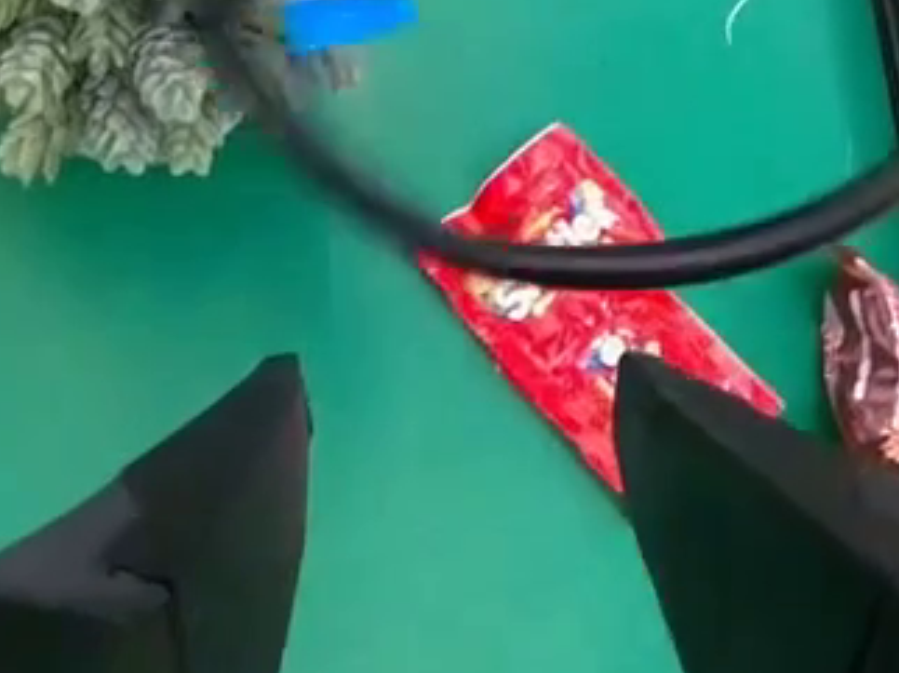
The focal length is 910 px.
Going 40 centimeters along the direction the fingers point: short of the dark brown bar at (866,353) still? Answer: no
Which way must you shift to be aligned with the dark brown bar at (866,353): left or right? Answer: Easy: right.
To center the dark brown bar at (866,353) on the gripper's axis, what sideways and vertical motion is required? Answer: Move 17.2 centimeters to the right and 9.6 centimeters down.
